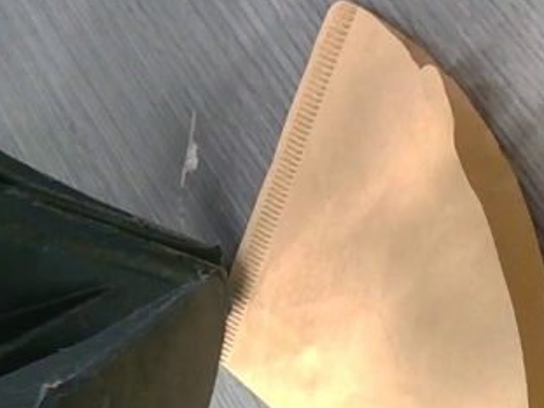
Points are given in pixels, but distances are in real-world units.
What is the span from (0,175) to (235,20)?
77 millimetres

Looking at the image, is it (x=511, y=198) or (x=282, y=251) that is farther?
(x=282, y=251)

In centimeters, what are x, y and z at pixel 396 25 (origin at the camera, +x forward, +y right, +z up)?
(19.0, 3.2, 4.5)

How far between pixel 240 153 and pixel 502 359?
100mm

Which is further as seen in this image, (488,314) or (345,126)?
(345,126)

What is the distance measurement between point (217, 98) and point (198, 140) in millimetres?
15

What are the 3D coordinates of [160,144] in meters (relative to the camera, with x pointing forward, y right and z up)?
(0.248, -0.034, 0.019)

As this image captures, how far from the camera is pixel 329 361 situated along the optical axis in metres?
0.200

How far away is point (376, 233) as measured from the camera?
7.30 inches

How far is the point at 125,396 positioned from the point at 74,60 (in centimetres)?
18.6

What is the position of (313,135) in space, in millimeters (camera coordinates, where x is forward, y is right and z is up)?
(202, 12, 18)

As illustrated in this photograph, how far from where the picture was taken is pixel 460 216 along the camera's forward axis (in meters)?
0.167

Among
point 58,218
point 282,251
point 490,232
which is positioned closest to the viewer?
point 490,232

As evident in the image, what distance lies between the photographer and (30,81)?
0.944 feet

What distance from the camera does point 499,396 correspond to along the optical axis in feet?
0.544

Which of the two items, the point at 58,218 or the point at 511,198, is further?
the point at 58,218

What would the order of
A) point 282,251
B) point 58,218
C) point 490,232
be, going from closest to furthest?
point 490,232 → point 58,218 → point 282,251

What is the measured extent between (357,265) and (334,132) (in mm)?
35

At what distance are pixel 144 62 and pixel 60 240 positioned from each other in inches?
3.37

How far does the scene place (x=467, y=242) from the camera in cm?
16.6

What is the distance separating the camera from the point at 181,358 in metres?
0.130

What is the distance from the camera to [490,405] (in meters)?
0.168

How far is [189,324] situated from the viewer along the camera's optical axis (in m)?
0.134
